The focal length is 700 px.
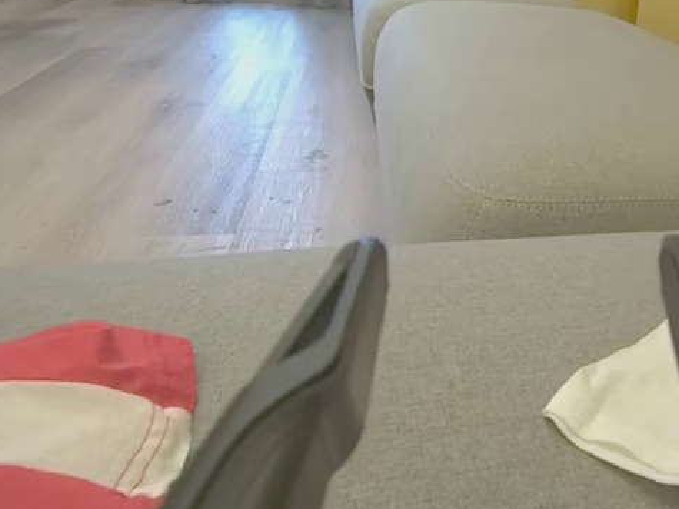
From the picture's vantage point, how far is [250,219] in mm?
1377

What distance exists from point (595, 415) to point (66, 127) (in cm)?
179.5

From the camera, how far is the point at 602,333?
0.326 m

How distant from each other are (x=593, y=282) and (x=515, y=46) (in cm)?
75.8

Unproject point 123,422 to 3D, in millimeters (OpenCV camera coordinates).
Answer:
(-74, 59, 279)

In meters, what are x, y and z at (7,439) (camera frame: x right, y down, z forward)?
(-0.107, 0.061, 0.269)

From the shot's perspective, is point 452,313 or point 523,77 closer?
point 452,313

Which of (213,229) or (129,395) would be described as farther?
(213,229)

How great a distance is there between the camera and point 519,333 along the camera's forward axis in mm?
332

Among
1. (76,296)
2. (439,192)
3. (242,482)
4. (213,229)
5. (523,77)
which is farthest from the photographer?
(213,229)

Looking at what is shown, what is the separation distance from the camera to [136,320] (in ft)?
1.244

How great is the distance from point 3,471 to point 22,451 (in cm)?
1.0

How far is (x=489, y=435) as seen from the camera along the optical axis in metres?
0.272

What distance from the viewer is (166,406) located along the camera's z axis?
29.6 cm

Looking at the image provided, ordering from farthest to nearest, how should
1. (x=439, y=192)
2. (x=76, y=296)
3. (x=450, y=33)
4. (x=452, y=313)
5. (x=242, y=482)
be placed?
(x=450, y=33), (x=439, y=192), (x=76, y=296), (x=452, y=313), (x=242, y=482)

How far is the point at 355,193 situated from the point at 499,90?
665mm

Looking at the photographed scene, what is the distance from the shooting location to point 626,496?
0.238 metres

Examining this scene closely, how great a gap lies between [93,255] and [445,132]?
72.2 cm

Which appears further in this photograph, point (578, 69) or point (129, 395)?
point (578, 69)

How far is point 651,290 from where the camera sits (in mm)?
364

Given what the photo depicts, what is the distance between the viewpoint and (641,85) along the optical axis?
841 mm

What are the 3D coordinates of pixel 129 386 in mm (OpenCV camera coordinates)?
(-75, 49, 292)

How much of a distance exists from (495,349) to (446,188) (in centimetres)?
35.9
